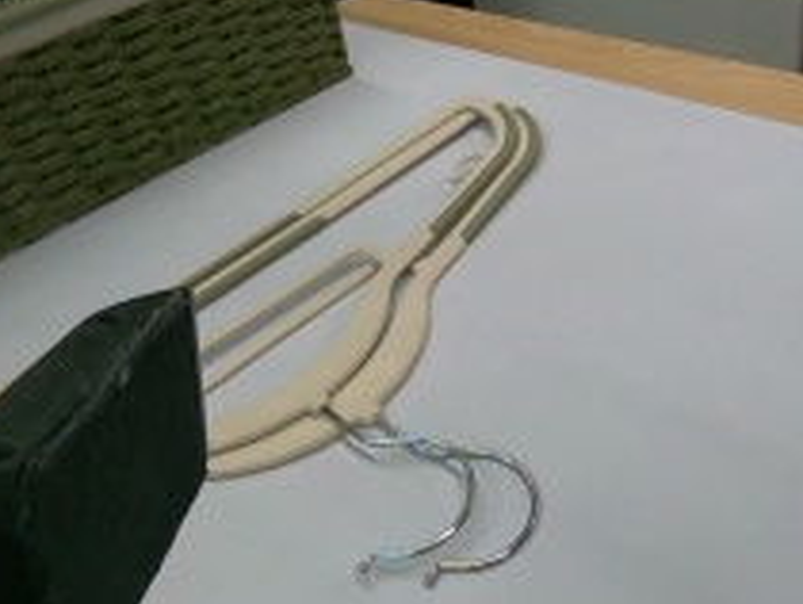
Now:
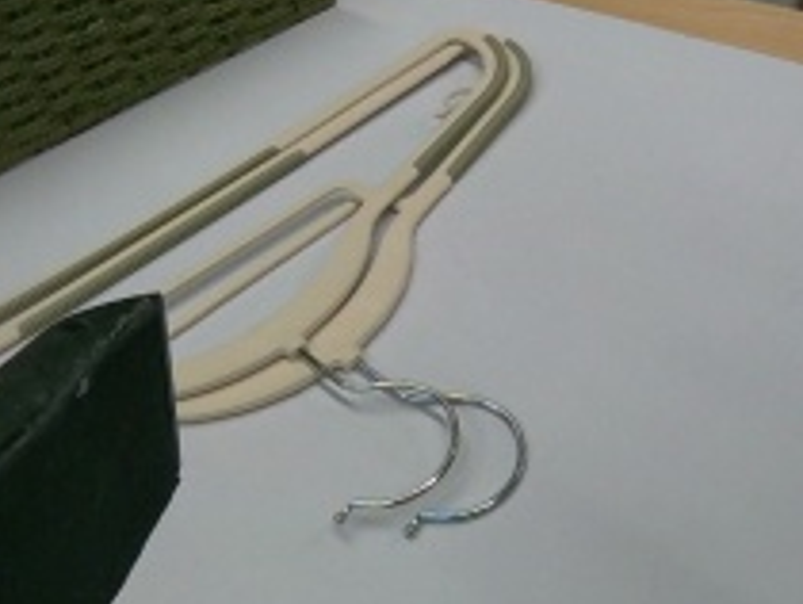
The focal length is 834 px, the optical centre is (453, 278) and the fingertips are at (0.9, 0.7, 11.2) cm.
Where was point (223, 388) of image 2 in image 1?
[248, 445]
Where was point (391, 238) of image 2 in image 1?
[409, 299]
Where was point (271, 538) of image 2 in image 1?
[297, 588]
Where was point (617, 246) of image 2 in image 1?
[624, 304]
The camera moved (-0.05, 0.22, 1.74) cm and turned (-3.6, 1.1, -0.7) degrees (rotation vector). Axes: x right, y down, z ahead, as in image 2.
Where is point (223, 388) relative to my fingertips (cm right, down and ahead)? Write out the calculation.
Match in image 1: (248, 445)
Lens distortion: small
Without the rotation = (248, 445) rotated by (3.6, -1.1, 0.7) degrees = (231, 389)
Shift in x = 231 - 223 = 8 px, too small to triangulate
Depth ≈ 29.5 cm
Right of the camera = (x - centre x) × depth / focal length = (223 - 453) × 29.5 / 834 = -8.1 cm
Down from the camera = (y - centre y) × depth / focal length = (388 - 278) × 29.5 / 834 = 3.9 cm
Offset = (right, down, depth) - fingertips = (-8.1, 3.9, 29.5) - (0.9, 0.7, 11.2) = (-9.0, 3.2, 18.3) cm
Would closing now pinch that exact spot? no
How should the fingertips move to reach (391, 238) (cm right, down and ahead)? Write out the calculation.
Match in image 1: (409, 299)
Lens distortion: small
Without the rotation = (409, 299) rotated by (3.6, -1.1, 0.7) degrees = (393, 246)
Shift in y = 246 - 238 = 8 px, too small to triangulate
Depth ≈ 34.2 cm
Right of the camera = (x - centre x) × depth / focal length = (391 - 453) × 34.2 / 834 = -2.5 cm
Down from the camera = (y - centre y) × depth / focal length = (238 - 278) × 34.2 / 834 = -1.6 cm
Offset = (right, down, depth) - fingertips = (-2.5, -1.6, 34.2) - (0.9, 0.7, 11.2) = (-3.4, -2.3, 23.0) cm
Would closing now pinch that exact spot? no
